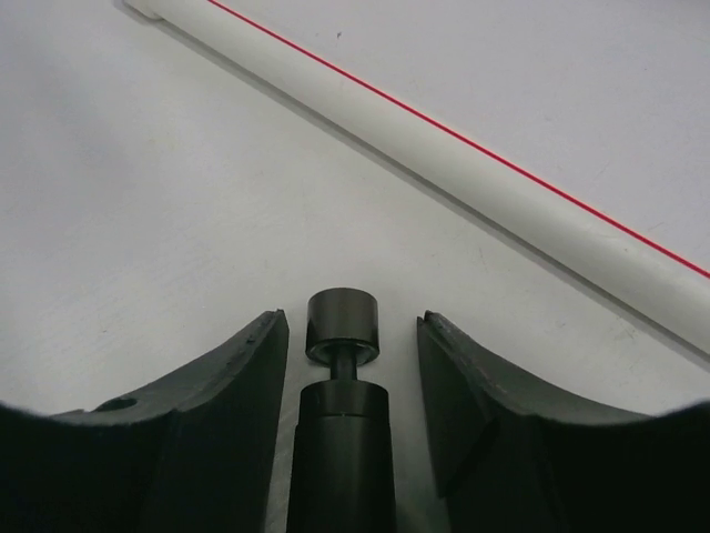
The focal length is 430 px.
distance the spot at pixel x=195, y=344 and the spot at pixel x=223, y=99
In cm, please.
13.7
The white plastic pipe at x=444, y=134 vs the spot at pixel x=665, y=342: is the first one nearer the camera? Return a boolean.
False
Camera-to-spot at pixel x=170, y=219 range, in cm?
17.7
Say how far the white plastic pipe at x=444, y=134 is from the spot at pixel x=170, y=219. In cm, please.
11.8
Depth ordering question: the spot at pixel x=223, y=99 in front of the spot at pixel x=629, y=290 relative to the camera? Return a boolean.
False
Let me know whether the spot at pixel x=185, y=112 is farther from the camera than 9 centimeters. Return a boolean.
True
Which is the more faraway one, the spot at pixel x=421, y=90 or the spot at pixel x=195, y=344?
spot at pixel x=421, y=90
